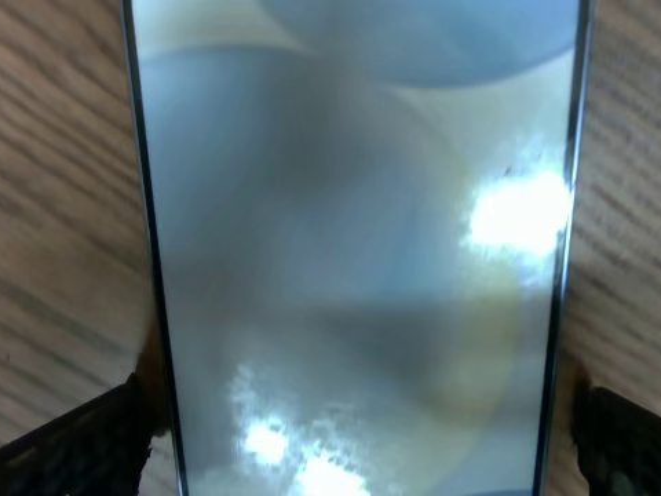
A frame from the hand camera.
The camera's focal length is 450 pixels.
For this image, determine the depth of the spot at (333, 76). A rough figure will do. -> 3 in
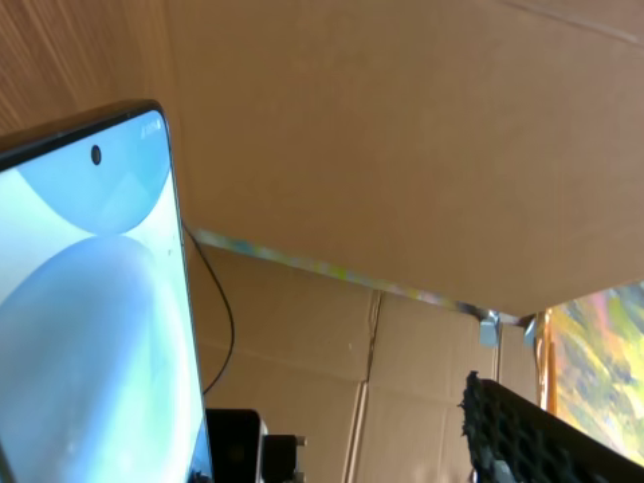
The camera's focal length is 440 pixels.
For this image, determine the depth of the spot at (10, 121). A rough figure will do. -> 8 in
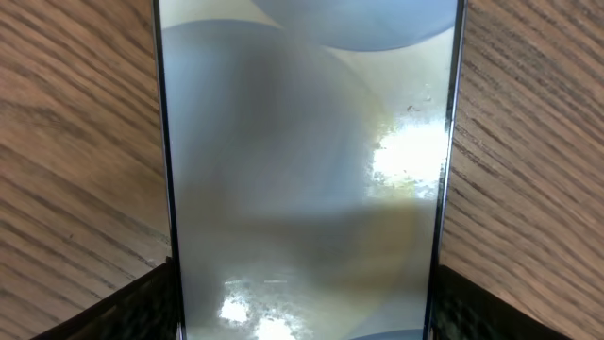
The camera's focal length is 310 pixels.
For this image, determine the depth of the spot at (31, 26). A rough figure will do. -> 3 in
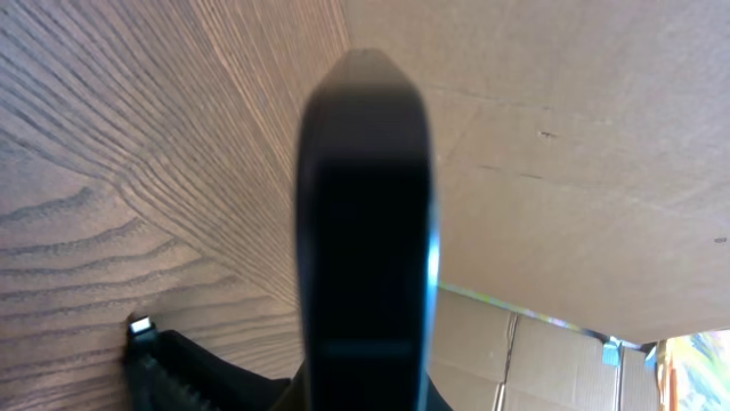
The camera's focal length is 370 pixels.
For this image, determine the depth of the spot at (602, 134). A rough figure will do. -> 16 in
